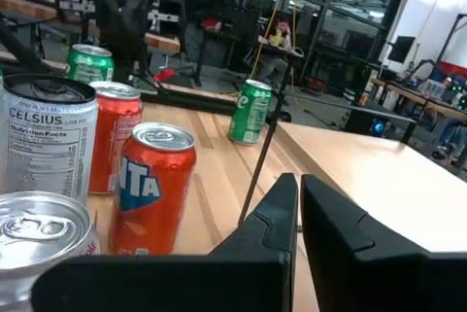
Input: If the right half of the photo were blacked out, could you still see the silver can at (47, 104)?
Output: yes
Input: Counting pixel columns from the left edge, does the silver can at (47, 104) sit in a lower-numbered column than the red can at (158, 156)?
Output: yes
